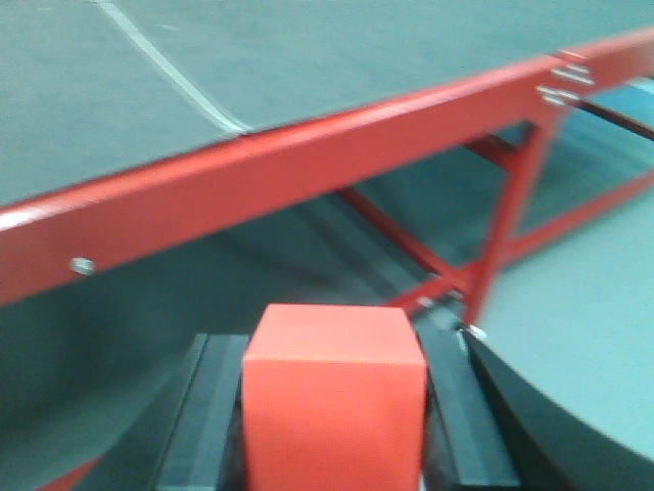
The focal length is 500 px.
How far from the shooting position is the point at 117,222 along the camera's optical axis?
53.3 centimetres

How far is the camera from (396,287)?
4.732ft

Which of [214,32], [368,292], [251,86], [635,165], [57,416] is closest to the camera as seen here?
[251,86]

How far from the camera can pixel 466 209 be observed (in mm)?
1765

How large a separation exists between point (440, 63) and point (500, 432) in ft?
2.667

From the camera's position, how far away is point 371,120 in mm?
675

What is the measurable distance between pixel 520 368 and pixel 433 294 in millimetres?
273

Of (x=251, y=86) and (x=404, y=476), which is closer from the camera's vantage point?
(x=404, y=476)

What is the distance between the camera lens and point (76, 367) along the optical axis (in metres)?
1.235

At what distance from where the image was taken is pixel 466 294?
119.1 cm

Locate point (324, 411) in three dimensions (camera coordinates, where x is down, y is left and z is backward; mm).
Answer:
(36, 1, -98)

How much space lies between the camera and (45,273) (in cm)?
51.3

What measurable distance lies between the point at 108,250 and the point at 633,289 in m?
1.466

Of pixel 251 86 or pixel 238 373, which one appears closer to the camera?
pixel 238 373

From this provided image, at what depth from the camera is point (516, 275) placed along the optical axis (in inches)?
59.42

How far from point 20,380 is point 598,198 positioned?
1.812 metres

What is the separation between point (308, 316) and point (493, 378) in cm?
4.2

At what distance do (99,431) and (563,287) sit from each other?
1.266 metres

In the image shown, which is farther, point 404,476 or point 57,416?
point 57,416

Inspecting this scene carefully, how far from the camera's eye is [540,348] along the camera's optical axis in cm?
130.3

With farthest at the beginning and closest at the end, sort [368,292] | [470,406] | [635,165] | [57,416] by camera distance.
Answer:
1. [635,165]
2. [368,292]
3. [57,416]
4. [470,406]

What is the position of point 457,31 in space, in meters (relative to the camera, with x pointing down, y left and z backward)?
(-0.367, -0.237, -0.948)

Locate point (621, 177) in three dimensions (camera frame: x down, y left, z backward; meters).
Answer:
(-0.194, -1.124, -1.968)
